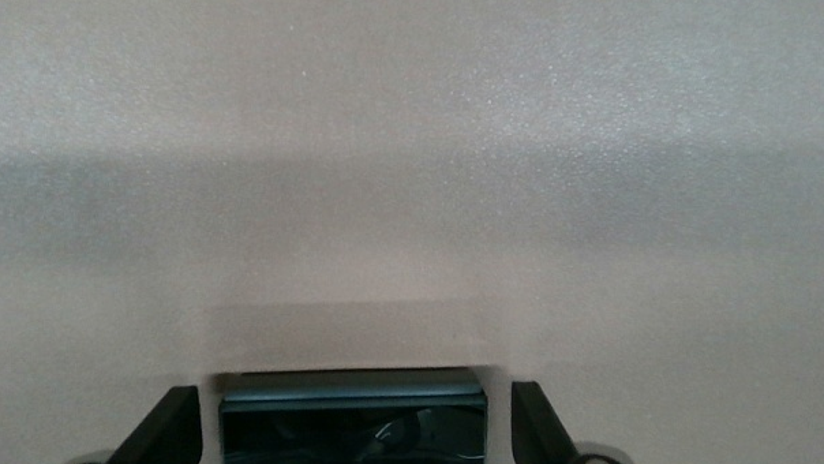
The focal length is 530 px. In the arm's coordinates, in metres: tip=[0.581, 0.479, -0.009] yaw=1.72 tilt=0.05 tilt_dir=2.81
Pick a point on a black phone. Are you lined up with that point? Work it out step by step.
Black phone: at (354, 445)
Spot straight below the gripper: (356, 393)
Gap right in the picture ≈ -0.001 m
Gap up in the picture ≈ -0.004 m
Picture right, in the arm's axes = (cos(yaw), sin(yaw)) = (cos(1.72), sin(1.72)) = (-0.149, 0.989)
Picture up, in the arm's axes = (-sin(yaw), cos(yaw)) = (-0.989, -0.149)
Move = gap right × picture right + gap up × picture up = -0.001 × (-0.149, 0.989) + (-0.004) × (-0.989, -0.149) = (0.004, 0.000) m
Goal = tip + move = (0.581, 0.479) + (0.004, 0.000) = (0.585, 0.479) m
Distance to move = √(0.004² + 0.000²) = 0.004 m
Lined up (within 0.02 m)? 0.004 < 0.02, so yes
